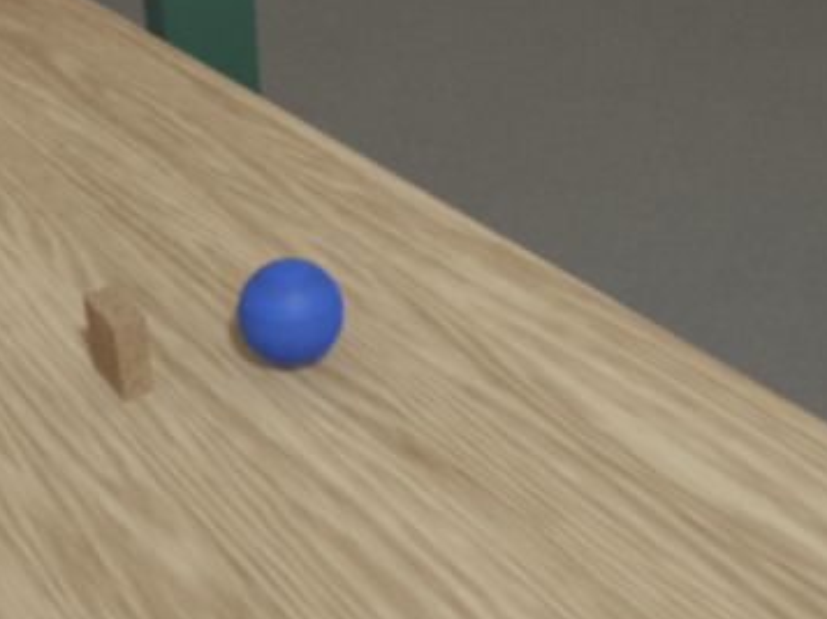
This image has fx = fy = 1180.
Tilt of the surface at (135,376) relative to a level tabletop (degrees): 90
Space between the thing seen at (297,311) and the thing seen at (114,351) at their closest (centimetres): 5.8
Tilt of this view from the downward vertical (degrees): 56
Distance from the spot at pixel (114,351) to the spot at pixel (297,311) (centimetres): 11.3
